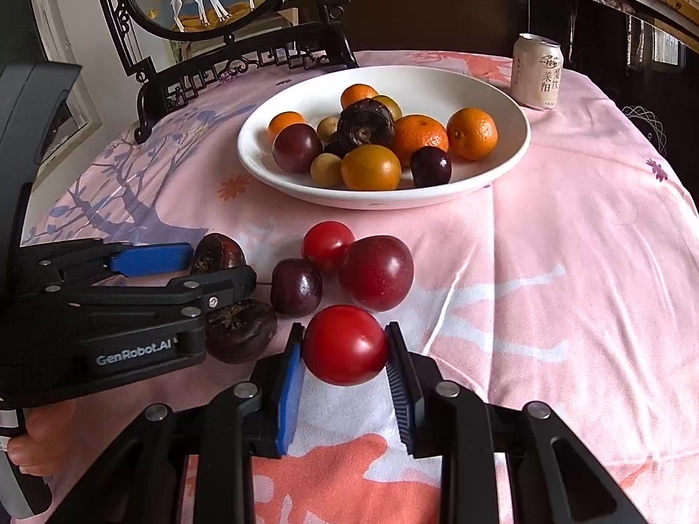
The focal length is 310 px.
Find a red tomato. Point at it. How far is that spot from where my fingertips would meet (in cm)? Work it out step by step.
Where the fingertips would meet: at (350, 339), depth ≈ 12.9 cm
Red tomato: at (345, 345), depth ≈ 10.0 cm
Forward = object depth - fingertip depth = 10.0 - 12.9 = -2.9 cm
Right of the fingertips ≈ -0.2 cm
Down from the fingertips ≈ -0.6 cm
Total distance = √(forward² + right² + down²) = √((-2.9)² + (-0.2)² + (-0.6)²) = 3.0 cm
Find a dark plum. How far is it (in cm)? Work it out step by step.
Location: (297, 286)
Edges: (271, 287), (323, 287)
Size in the image = 323 - 271 = 52 px
Real size ≈ 2.7 cm
Depth = focal length × real size / size in the image = 310 × 2.7 / 52 = 16.1 cm
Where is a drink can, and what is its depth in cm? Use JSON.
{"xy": [536, 71], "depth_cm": 26.0}
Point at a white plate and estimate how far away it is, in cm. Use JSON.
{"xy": [507, 128], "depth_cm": 22.5}
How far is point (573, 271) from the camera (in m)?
0.151
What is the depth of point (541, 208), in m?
0.188
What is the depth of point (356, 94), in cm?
26.1
